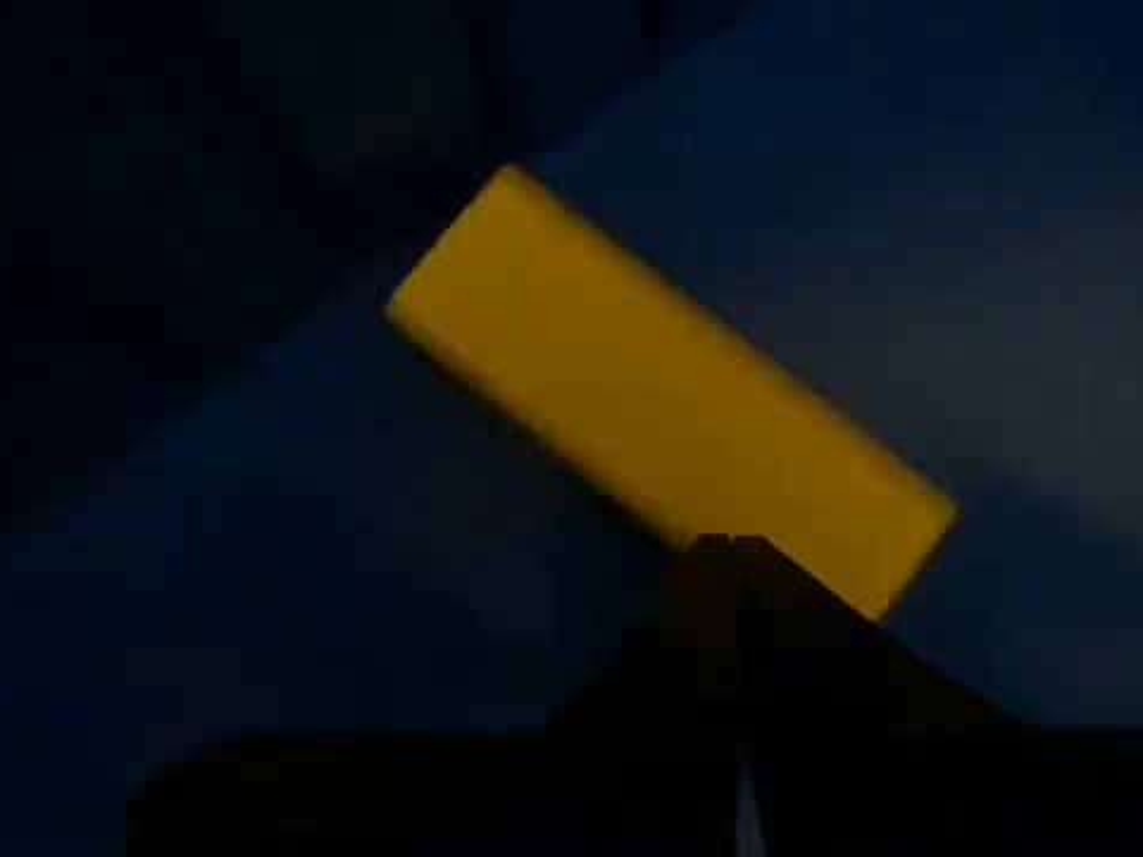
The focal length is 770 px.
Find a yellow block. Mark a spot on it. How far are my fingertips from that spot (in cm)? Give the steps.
Where the fingertips would meet: at (736, 570), depth ≈ 11.0 cm
Yellow block: at (677, 417), depth ≈ 11.2 cm
Ahead = object depth − fingertip depth = 11.2 − 11.0 = 0.2 cm
Right of the fingertips ≈ -0.8 cm
Down from the fingertips ≈ -2.2 cm
Distance = √(ahead² + right² + down²) = √(0.2² + (-0.8)² + (-2.2)²) = 2.3 cm
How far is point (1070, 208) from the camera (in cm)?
14.5
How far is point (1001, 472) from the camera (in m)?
0.138
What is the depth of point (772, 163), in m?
0.144
